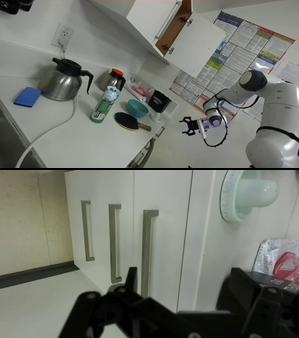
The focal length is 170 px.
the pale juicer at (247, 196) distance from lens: 26.9cm
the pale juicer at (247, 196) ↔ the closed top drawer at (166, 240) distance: 16.0cm
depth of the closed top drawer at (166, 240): 35.4cm
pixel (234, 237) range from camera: 36.8cm
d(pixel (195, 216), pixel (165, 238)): 8.5cm
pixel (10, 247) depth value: 88.6cm
